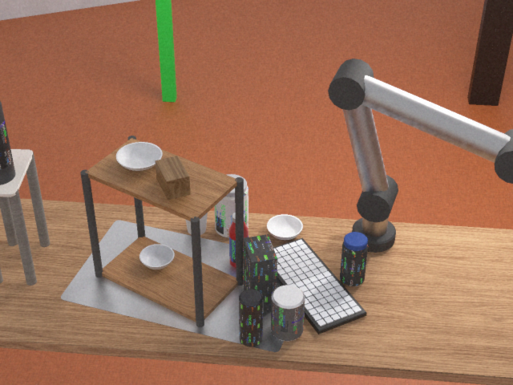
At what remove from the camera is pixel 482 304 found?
80.75 inches

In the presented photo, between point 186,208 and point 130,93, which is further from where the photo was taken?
point 130,93

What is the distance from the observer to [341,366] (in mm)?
1902

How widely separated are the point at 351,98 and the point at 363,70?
73 mm

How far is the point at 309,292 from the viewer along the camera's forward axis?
2.06 meters

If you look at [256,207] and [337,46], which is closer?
[256,207]

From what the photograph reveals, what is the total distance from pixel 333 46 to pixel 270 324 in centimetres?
307.6

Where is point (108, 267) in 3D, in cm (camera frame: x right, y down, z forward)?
(-36.3, 18.4, 212.9)

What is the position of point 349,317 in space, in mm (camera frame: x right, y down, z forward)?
(215, 287, 1995)

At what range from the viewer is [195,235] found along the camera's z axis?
181.9cm

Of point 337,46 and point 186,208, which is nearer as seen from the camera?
point 186,208

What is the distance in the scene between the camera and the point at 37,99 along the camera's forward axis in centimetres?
437.6

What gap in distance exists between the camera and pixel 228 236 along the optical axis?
2.23m

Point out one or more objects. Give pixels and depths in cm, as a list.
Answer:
- can (251, 318): 187.9 cm
- block (172, 177): 183.8 cm

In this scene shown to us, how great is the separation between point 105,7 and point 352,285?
11.775 ft

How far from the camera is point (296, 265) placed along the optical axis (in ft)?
6.99

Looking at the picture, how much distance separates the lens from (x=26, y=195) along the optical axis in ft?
12.28

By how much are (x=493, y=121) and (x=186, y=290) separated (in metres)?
2.60
